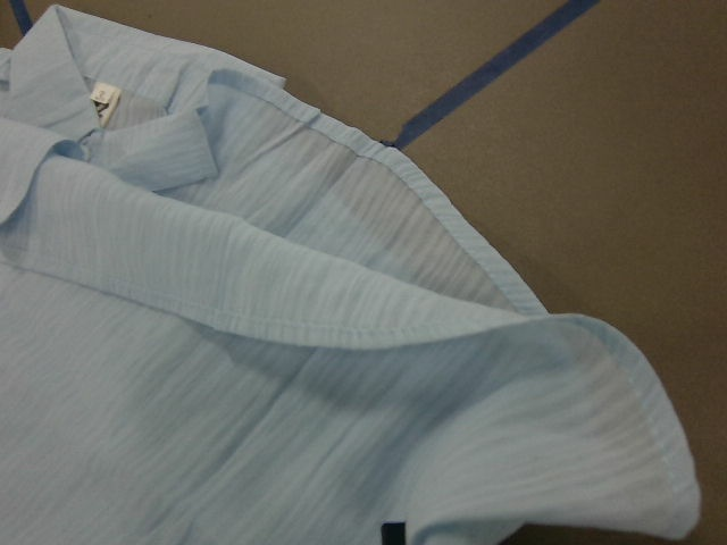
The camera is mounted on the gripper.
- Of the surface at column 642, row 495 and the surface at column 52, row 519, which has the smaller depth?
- The surface at column 642, row 495 is closest.
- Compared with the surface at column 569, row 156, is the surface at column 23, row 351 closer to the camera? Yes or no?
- no
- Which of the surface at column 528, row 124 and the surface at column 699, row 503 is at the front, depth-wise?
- The surface at column 699, row 503 is closer.
